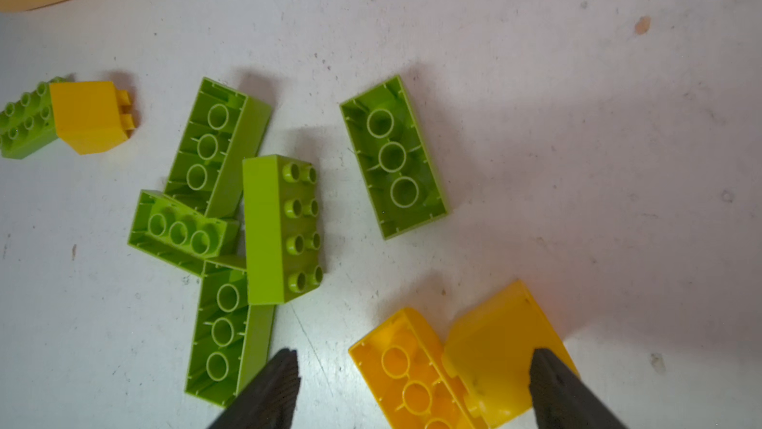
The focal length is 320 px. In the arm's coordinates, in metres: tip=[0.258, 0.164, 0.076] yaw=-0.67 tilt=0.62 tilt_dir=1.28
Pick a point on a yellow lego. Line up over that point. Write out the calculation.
Yellow lego: pixel (92, 115)
Going straight down, the gripper lands at: (441, 306)
Error right in the image ≈ -0.205 m
Error up in the image ≈ 0.099 m
Image right, in the arm's axes = (cos(yaw), sin(yaw)) = (cos(-0.67), sin(-0.67)) = (0.784, -0.621)
Image up, in the arm's axes = (-sin(yaw), cos(yaw)) = (0.621, 0.784)
Move = error right · image right + error up · image up = -0.205 · (0.784, -0.621) + 0.099 · (0.621, 0.784) = (-0.099, 0.205) m
Goal = tip + move = (0.258, 0.164) + (-0.099, 0.205) = (0.159, 0.369) m
Length of the move = √((-0.099)² + 0.205²) = 0.228 m
Lined up before the move (within 0.02 m)? 0.228 ≥ 0.02, so no
